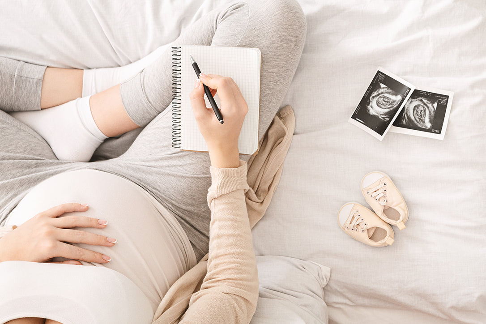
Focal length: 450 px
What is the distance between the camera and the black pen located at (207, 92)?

about 697 mm

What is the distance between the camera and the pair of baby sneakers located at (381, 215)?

about 854 mm

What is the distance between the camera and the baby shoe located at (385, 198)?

about 847 mm

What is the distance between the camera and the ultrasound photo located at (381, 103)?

about 871 mm

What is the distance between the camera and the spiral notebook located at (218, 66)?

about 750 mm

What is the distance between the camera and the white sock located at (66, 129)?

about 915 mm

